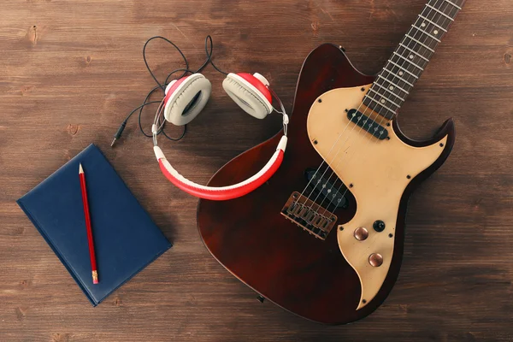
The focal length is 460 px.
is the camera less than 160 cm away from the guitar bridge Yes.
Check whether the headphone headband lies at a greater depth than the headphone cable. No.
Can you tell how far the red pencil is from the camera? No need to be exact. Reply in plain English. Estimated at 76 cm.
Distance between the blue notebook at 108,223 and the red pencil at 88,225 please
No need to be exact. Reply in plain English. Roughly 3 cm.
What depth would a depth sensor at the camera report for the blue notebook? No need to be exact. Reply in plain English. 77 cm or so.
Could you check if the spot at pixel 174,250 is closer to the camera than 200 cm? Yes.
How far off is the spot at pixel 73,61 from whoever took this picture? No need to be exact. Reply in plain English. Its depth is about 79 cm.
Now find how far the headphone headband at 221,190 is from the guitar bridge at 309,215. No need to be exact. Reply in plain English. Roughly 15 cm.
